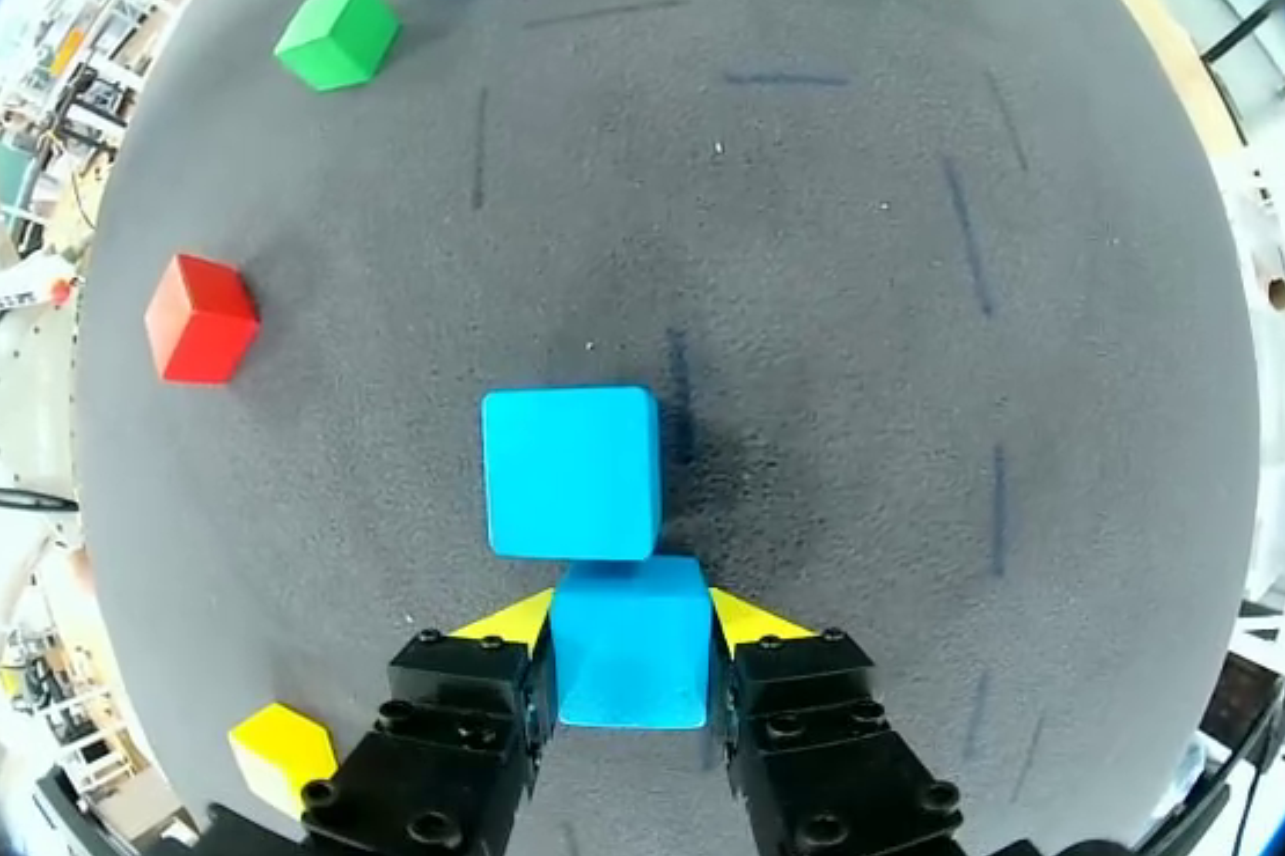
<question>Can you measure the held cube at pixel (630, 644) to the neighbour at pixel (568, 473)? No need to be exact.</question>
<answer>3cm</answer>
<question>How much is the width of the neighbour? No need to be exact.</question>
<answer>3cm</answer>
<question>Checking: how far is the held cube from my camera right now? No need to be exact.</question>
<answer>8cm</answer>
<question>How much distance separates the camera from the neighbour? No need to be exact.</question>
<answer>8cm</answer>
